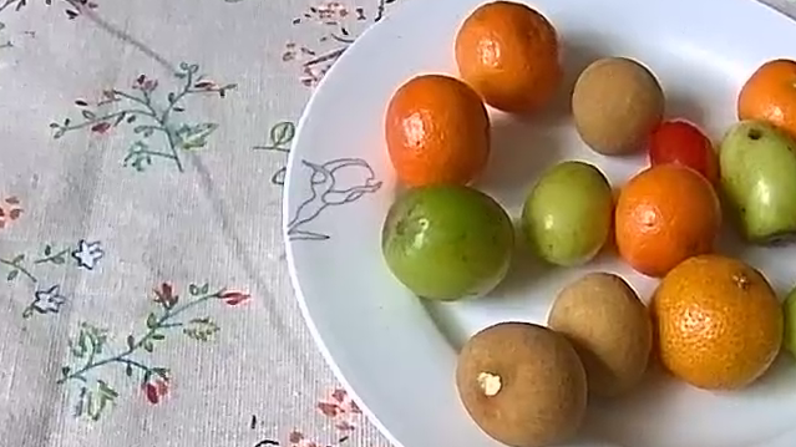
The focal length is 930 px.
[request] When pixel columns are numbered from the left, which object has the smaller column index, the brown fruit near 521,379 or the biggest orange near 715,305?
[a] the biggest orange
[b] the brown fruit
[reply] [b]
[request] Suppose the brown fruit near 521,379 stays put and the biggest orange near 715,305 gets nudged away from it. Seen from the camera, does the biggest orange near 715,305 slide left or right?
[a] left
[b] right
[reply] [b]
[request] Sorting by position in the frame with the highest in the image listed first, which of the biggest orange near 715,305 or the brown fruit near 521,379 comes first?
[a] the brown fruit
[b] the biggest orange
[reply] [b]
